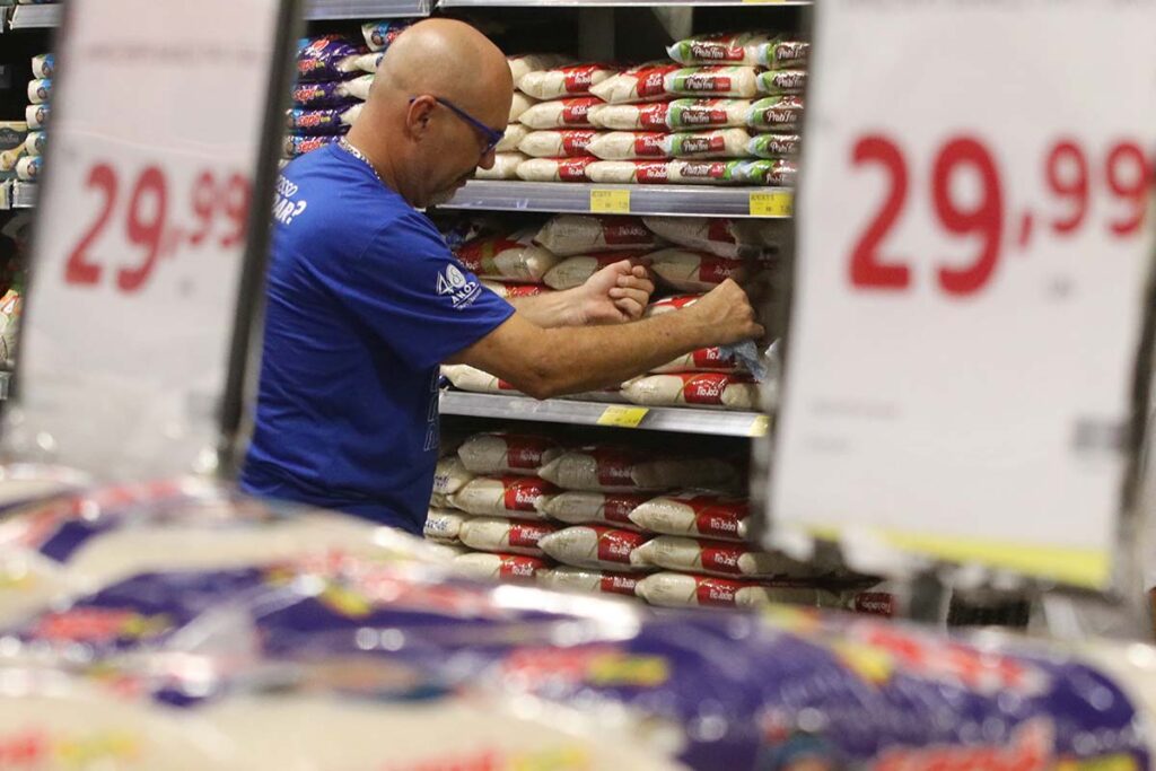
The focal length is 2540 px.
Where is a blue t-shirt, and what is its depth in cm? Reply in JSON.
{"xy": [356, 343], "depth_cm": 404.0}
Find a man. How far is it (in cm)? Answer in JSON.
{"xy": [422, 297], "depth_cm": 397.0}
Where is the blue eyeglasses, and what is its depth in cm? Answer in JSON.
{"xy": [472, 122], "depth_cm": 425.1}
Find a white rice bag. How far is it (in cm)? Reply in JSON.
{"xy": [720, 559], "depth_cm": 498.1}
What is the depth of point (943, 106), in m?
2.54
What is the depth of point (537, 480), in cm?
525.6
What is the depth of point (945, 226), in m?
2.54
